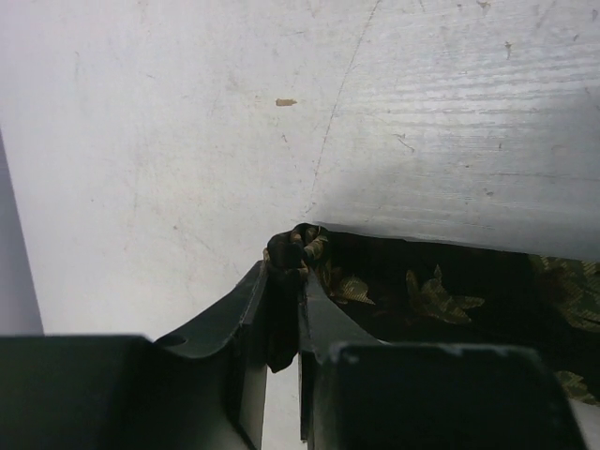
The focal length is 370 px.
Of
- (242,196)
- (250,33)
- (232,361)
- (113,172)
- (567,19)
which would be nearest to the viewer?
(232,361)

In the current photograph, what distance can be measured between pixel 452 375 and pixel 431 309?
0.411 ft

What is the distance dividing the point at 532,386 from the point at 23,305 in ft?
1.912

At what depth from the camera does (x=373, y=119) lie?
0.516ft

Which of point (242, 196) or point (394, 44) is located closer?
point (394, 44)

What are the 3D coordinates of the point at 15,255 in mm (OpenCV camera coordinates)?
(-355, 33, 458)

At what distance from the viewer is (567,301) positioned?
0.119 metres

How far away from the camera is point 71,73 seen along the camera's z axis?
29.1cm

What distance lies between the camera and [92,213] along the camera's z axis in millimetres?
320

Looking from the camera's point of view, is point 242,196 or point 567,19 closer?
point 567,19

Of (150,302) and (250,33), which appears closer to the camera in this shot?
(250,33)

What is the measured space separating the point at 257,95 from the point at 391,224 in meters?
0.095

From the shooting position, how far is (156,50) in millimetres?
227

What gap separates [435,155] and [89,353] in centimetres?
14.1

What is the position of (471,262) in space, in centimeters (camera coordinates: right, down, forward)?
(6.5, 1.2, 13.8)

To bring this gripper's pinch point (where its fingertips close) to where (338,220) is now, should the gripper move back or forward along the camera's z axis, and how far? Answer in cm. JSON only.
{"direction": "forward", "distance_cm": 2.9}

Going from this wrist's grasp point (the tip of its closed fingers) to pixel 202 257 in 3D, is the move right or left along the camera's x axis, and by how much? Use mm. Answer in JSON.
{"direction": "left", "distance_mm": 58}

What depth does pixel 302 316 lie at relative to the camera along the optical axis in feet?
0.302

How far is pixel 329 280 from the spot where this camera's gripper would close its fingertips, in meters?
0.029

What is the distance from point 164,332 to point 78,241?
136 mm

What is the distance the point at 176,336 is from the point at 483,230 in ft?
0.390

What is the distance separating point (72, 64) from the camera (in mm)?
287

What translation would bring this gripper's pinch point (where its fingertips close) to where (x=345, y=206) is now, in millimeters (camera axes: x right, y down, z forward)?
(27, -28, 25)

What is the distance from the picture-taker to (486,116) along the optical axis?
0.436 feet

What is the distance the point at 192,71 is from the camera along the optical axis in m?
0.213

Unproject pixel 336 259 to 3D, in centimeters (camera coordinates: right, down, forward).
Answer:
(1.8, 1.4, 17.3)

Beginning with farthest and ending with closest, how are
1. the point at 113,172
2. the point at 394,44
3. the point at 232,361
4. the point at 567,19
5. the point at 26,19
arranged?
the point at 26,19, the point at 113,172, the point at 394,44, the point at 567,19, the point at 232,361
